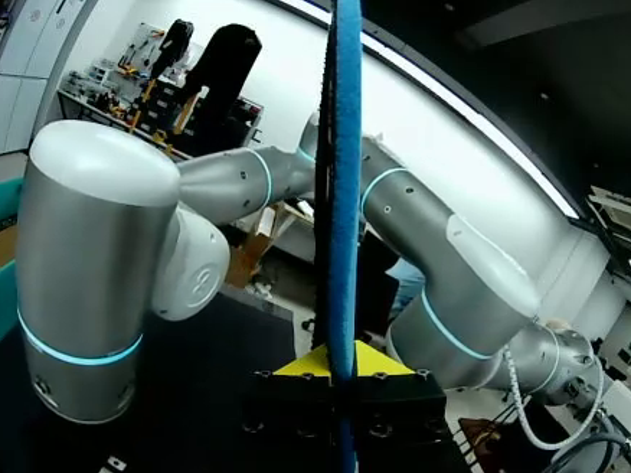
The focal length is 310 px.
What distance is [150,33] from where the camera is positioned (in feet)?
8.14

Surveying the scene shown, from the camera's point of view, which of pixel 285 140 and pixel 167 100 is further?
pixel 285 140

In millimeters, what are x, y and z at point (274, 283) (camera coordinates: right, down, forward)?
(-408, 461, 2970)

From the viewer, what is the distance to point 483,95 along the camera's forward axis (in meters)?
2.72

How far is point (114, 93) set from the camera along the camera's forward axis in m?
2.46

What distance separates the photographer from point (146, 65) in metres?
2.60

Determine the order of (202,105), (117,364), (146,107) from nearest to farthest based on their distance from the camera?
(117,364)
(202,105)
(146,107)

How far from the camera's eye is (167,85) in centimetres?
232.0

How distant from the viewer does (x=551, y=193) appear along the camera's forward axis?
3.27m

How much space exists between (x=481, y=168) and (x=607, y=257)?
2907 mm

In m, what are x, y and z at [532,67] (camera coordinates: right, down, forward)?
(2.314, -1.851, 2.300)

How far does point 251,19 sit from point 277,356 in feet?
10.54

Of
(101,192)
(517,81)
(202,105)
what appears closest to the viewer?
(101,192)

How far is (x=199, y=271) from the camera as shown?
0.750 feet

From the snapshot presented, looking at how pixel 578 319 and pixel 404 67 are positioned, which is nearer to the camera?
pixel 404 67

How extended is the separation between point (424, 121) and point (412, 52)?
0.84 meters

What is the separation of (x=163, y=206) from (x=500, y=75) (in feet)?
12.20

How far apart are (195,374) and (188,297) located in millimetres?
501

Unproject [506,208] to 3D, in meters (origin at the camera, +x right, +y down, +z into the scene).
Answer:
(2.564, -0.368, 3.522)

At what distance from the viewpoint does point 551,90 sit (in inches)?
95.64

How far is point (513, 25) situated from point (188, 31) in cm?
267.2

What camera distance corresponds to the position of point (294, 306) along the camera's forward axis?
2.78m

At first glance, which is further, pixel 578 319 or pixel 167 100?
pixel 578 319
